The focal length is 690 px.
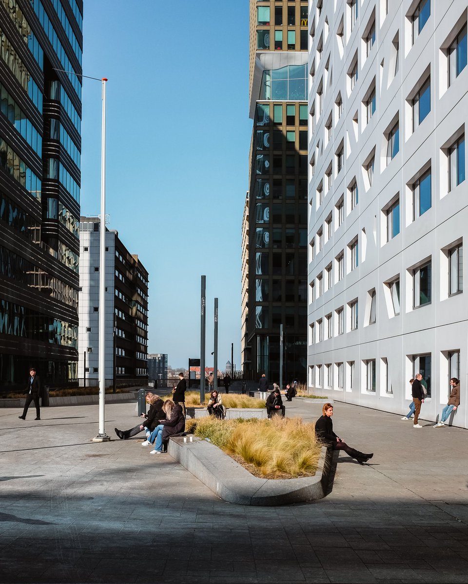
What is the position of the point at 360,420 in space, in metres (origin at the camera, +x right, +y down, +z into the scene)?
(4.67, 4.76, 25.59)

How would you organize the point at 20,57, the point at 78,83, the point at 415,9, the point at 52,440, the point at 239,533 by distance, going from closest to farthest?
the point at 239,533 → the point at 52,440 → the point at 415,9 → the point at 20,57 → the point at 78,83

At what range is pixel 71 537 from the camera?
24.2 ft

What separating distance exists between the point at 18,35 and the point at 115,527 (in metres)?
44.6

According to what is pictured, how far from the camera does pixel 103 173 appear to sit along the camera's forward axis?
18875 millimetres

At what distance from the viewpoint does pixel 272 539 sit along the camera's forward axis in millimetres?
7434

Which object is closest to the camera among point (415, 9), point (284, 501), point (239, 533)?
point (239, 533)

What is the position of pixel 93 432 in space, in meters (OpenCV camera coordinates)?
(-4.10, 4.11, 20.25)

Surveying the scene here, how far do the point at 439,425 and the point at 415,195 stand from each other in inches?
411

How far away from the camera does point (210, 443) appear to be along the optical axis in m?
14.4

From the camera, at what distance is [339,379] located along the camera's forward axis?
46.7 m

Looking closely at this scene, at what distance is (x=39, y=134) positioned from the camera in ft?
173

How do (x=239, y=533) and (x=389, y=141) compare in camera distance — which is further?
(x=389, y=141)

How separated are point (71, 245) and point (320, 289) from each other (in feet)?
76.5

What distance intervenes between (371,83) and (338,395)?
20.2m

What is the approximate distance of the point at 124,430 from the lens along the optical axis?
20.7 metres

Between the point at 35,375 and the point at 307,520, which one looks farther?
the point at 35,375

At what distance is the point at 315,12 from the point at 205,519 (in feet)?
188

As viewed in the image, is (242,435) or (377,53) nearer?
(242,435)

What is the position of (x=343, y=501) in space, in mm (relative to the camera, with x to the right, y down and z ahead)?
(1555, 2961, 9797)

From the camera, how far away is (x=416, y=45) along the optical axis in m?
27.8

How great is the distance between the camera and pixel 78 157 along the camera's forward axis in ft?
214

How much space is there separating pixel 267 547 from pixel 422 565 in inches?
61.1
